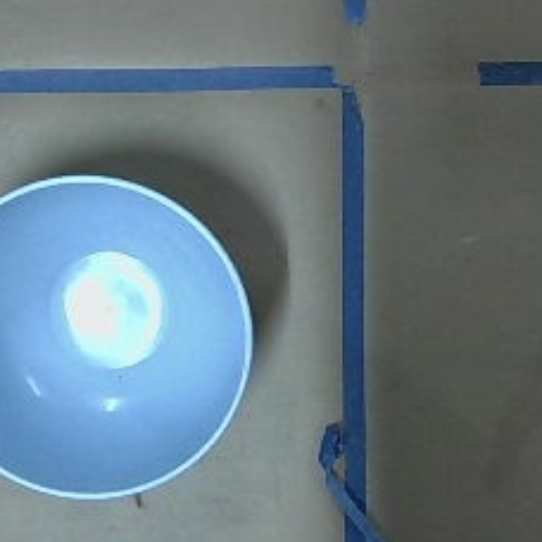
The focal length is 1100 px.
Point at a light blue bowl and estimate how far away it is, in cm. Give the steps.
Position in the image: (86, 324)
Edge pixels: (86, 177), (86, 498)
Apparent size = 498 - 177 = 321 px
Real size: about 13.5 cm
Depth = focal length * real size / apparent size = 1100 * 13.5 / 321 = 46.3 cm
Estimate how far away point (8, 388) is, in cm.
48.3
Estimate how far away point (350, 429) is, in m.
0.509
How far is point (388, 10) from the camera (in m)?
0.482
